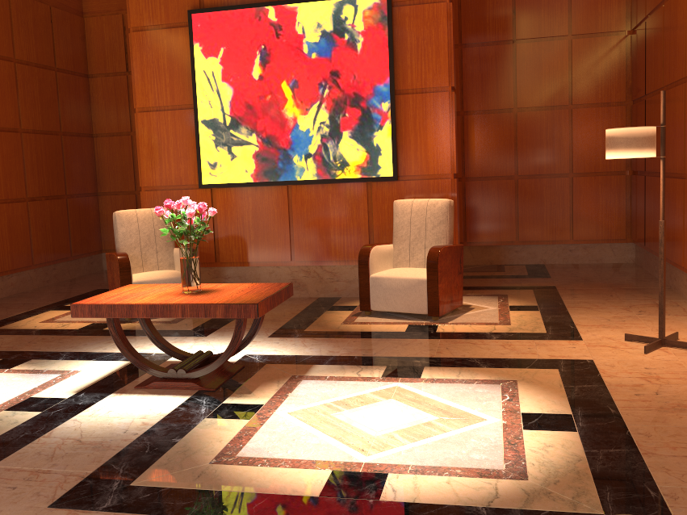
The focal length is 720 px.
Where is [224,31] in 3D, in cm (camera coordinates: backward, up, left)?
(-688, 219, 116)

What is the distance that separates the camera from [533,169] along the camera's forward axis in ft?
28.3

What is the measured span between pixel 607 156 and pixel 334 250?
302 centimetres

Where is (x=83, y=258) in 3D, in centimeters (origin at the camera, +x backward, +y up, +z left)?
(-953, -2, 349)

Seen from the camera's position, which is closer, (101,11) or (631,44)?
(631,44)

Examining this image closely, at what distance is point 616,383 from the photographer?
4019mm

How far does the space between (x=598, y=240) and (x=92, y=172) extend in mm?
6643

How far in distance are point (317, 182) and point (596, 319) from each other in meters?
2.81

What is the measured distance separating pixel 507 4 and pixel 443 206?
11.8ft

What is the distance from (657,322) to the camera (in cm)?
546

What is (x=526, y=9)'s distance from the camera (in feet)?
27.6

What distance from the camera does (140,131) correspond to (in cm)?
725

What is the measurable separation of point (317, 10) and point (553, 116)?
3.35 meters

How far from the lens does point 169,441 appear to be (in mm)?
3407

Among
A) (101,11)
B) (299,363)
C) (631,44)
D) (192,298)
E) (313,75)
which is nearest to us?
(192,298)

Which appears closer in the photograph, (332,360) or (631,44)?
(332,360)

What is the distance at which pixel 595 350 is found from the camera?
473 cm

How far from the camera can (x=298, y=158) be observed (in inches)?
271

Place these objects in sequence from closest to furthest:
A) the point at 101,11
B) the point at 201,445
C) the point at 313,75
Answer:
the point at 201,445 → the point at 313,75 → the point at 101,11

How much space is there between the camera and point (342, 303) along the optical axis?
6767 millimetres

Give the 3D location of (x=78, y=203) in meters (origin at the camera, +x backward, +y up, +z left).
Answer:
(-9.37, 0.72, 3.50)

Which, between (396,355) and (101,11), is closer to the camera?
(396,355)

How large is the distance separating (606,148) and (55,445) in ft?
12.1
